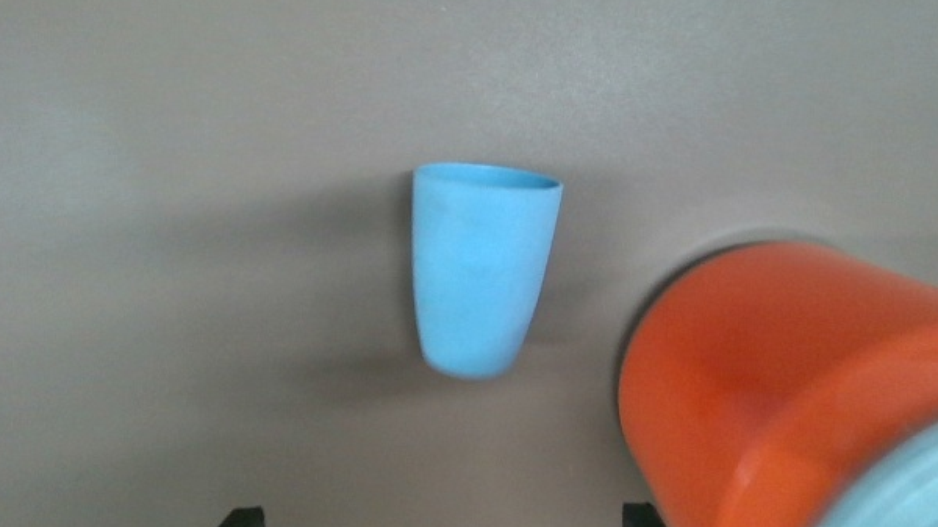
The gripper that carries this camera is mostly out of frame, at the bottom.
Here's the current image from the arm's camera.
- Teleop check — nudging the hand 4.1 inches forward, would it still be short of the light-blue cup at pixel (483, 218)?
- Yes.
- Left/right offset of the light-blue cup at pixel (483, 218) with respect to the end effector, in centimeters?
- Right by 1.1 centimeters.
